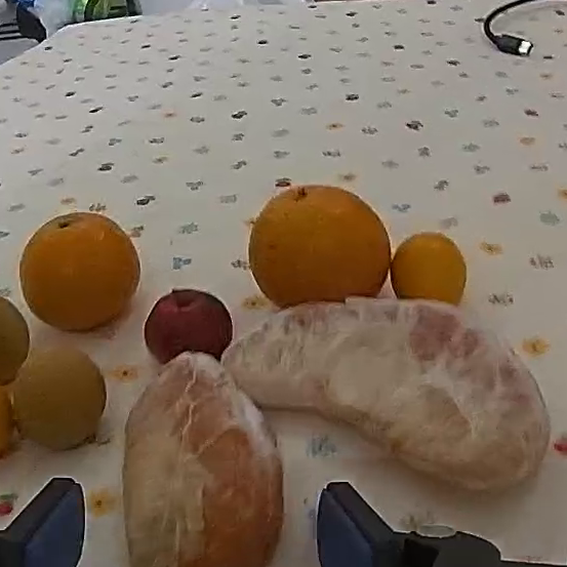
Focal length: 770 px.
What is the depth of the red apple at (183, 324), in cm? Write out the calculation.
Physical size ≈ 2.5 cm
Opposite edges: (145, 328), (231, 321)
Apparent size = √((231 − 145)² + (328 − 321)²) = 86 px
Depth = focal length × physical size ÷ apparent size = 770 × 2.5 ÷ 86 = 22.4 cm
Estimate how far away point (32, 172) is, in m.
0.368
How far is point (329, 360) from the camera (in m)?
0.197
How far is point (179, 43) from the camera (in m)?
0.506
